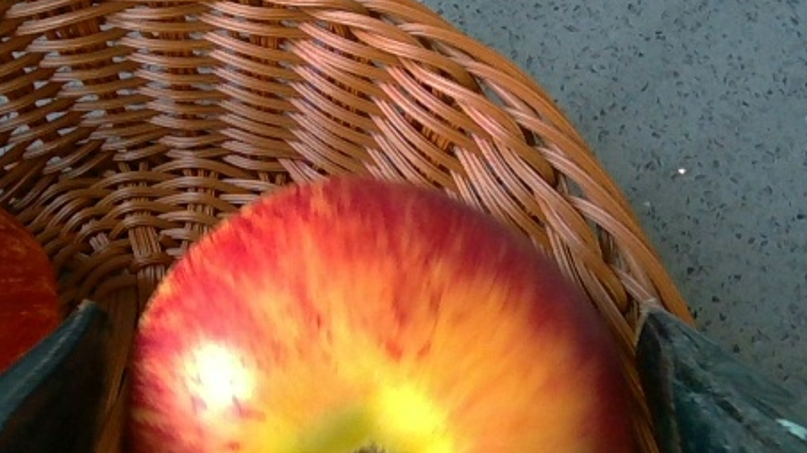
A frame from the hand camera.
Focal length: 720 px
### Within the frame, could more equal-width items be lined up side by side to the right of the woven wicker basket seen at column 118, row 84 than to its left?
yes

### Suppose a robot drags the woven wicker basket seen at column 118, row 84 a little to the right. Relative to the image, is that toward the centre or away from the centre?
toward the centre

